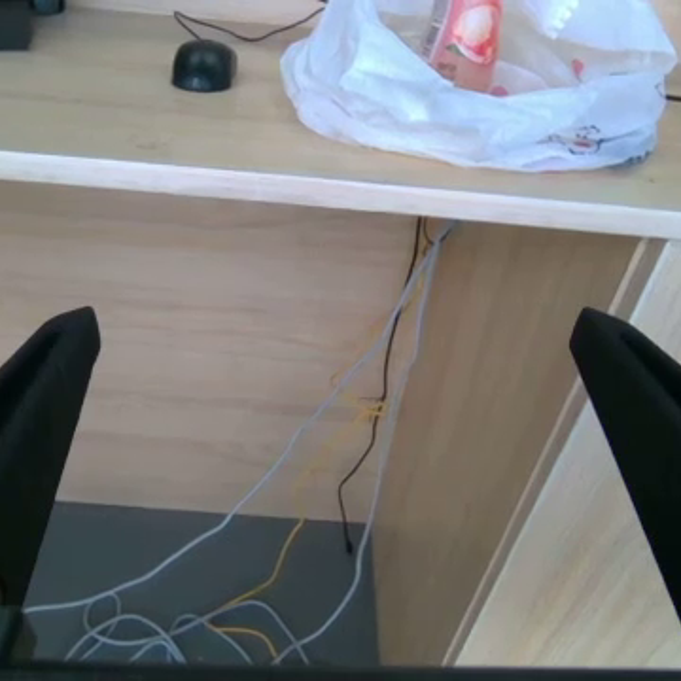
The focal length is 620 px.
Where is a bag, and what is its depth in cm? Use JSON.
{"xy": [566, 116], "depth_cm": 37.2}
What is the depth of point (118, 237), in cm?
93.0
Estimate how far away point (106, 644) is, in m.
1.102
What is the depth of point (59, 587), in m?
1.162
